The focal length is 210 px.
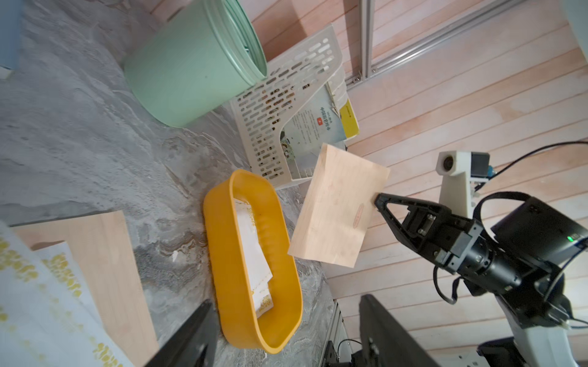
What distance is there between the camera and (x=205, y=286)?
269 millimetres

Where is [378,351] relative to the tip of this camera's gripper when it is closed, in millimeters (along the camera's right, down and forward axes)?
(33, 7, -19)

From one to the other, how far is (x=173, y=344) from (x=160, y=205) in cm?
21.7

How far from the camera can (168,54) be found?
9.39 inches

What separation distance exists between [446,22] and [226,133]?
2.527ft

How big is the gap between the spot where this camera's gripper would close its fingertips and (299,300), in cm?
30.1

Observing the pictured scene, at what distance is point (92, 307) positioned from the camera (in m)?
0.16

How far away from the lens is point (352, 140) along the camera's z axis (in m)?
0.79

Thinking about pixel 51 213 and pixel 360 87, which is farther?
pixel 360 87

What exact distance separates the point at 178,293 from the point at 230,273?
0.06 meters

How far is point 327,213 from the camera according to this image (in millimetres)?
273

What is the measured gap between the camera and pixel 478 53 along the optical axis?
657 millimetres

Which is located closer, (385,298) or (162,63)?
(162,63)

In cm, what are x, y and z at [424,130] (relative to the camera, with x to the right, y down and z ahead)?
(46.7, -18.7, 70.9)

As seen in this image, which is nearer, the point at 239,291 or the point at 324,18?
the point at 239,291

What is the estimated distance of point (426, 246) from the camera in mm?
259

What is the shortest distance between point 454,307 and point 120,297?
894 mm

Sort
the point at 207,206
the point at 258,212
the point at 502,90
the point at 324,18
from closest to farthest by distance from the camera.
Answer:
the point at 207,206 < the point at 258,212 < the point at 324,18 < the point at 502,90

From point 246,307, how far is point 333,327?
0.53 metres

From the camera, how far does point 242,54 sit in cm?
23.3

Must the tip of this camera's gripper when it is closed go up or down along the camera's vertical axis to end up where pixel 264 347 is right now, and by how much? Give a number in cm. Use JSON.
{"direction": "down", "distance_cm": 12.2}

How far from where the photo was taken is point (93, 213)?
18.6 centimetres

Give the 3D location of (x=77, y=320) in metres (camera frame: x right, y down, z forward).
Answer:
(-0.155, 0.092, 0.150)

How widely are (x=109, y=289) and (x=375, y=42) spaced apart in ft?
2.59

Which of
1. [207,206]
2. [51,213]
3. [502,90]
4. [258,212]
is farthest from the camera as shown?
[502,90]

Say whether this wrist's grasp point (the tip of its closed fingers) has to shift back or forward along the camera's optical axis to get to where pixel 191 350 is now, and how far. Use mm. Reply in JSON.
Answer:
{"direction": "back", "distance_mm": 26}

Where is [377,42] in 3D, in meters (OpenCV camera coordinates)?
(0.272, -0.419, 0.632)
